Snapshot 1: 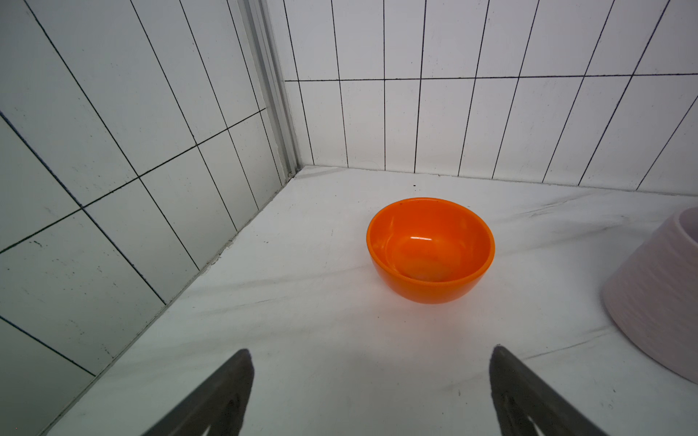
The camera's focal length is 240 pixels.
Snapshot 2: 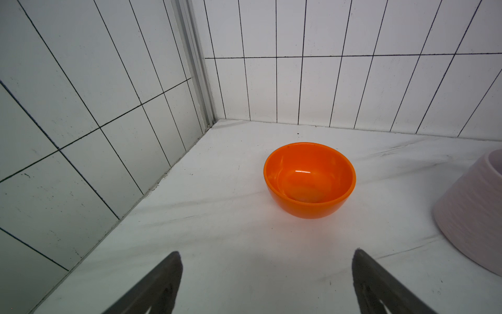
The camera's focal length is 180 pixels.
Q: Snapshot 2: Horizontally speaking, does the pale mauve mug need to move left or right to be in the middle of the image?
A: Left
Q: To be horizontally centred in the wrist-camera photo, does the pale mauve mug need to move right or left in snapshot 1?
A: Left
